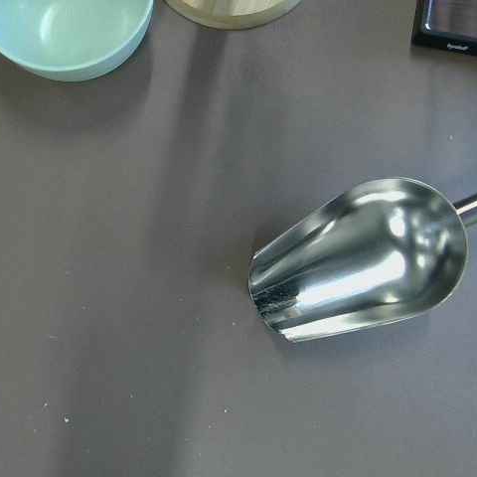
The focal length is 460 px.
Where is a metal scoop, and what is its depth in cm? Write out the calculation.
Position in the image: (363, 258)
Edges: (247, 281), (466, 233)
Size in the image = √((466 - 247)² + (281 - 233)²) = 224 px
True size ≈ 15.4 cm
Depth = focal length × true size / size in the image = 460 × 15.4 / 224 = 31.6 cm
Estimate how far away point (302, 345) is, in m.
0.344
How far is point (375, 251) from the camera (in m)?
0.324
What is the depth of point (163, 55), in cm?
38.3
